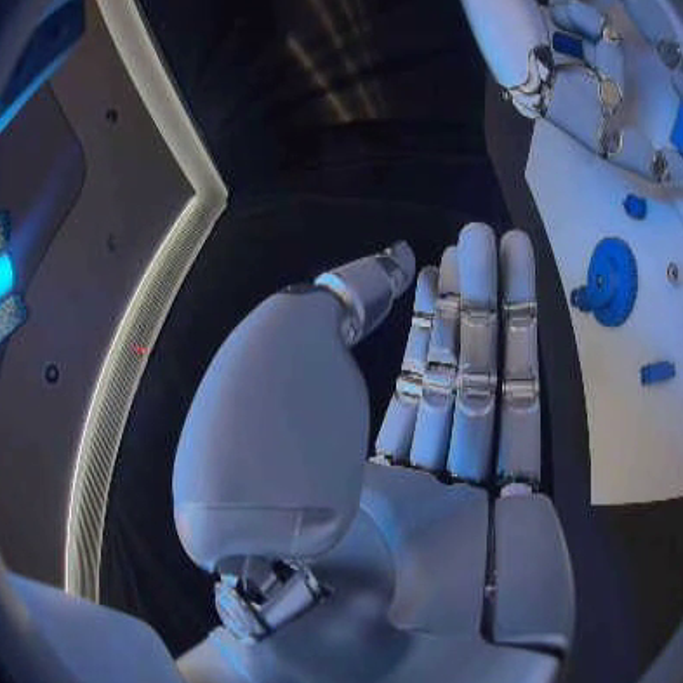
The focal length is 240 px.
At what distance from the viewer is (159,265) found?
3.741 ft

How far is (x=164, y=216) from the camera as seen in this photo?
1.194 m

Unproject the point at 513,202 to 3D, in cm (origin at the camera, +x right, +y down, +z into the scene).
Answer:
(34.8, -22.7, 36.5)

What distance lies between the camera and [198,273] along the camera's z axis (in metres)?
1.232

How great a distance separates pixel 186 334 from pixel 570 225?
1.405 metres

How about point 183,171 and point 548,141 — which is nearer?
point 548,141

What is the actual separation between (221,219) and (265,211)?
44.7 centimetres

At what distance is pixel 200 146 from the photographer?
1310mm

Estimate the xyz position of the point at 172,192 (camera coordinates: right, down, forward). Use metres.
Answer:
(-1.143, -0.770, 1.227)

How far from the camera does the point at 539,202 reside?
0.245m

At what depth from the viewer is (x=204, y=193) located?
4.394ft

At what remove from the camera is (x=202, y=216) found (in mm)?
1330

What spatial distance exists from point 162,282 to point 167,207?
1.387 ft

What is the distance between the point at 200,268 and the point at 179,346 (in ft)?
1.312

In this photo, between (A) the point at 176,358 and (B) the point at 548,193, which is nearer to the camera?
(B) the point at 548,193

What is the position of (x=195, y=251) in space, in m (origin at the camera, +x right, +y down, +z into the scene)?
(-0.936, -0.444, 1.302)

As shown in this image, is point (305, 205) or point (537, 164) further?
point (305, 205)

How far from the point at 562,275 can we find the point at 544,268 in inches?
2.64

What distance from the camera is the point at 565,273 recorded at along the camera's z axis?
0.635 feet

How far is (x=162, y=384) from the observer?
1.060 meters

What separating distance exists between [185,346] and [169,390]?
0.647 ft
